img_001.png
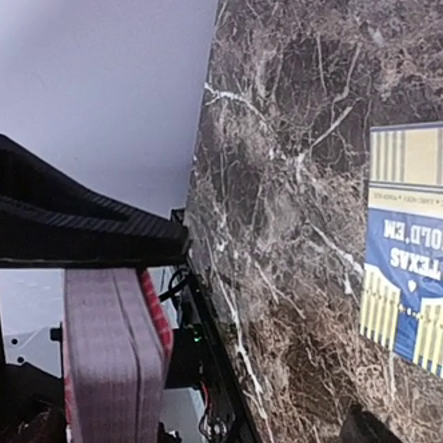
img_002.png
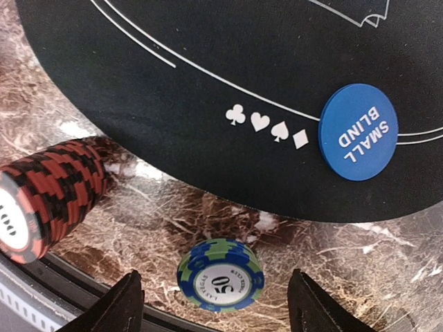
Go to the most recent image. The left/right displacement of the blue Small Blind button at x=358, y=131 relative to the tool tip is 3 in right.
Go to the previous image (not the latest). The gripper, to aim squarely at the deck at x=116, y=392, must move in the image up.
